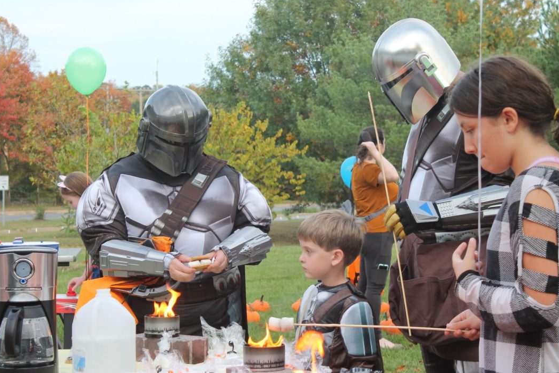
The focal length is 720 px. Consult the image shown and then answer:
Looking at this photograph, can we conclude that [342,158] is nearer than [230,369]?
No

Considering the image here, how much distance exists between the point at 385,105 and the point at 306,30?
25.7ft

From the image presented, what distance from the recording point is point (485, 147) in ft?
7.06

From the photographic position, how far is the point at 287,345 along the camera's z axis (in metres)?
2.44

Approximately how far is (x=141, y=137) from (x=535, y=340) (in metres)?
2.23

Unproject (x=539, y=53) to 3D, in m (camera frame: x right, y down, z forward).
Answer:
(5.77, -2.96, 16.06)

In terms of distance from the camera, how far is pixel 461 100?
7.25 feet

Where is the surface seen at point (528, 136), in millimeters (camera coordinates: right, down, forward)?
(734, -147, 2129)

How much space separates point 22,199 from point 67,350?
117ft

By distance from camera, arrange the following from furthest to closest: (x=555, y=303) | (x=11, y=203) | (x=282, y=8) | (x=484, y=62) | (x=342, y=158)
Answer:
(x=11, y=203) → (x=282, y=8) → (x=342, y=158) → (x=484, y=62) → (x=555, y=303)

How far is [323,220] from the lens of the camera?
3246mm

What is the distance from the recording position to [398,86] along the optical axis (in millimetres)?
3081

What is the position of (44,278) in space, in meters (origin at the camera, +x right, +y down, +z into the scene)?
(-0.74, 0.29, 2.25)

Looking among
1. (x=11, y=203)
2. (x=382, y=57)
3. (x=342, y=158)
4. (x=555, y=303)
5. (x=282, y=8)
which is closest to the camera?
(x=555, y=303)

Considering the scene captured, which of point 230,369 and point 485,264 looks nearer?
point 230,369

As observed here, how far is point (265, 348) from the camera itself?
199 cm

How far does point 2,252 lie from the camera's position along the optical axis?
2226mm

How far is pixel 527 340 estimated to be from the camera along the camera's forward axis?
2.03m

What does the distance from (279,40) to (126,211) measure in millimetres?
23283

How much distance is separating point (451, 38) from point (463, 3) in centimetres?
742

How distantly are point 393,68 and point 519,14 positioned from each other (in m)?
25.6

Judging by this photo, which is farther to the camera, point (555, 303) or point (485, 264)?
point (485, 264)

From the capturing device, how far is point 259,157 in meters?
17.1
